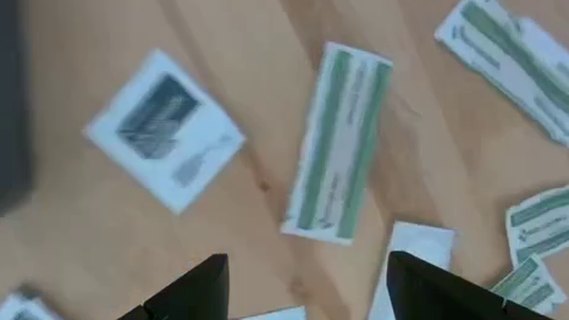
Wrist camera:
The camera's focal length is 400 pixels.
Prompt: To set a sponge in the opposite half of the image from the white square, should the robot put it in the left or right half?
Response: Right

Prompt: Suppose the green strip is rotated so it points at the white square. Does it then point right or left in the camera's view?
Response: Left

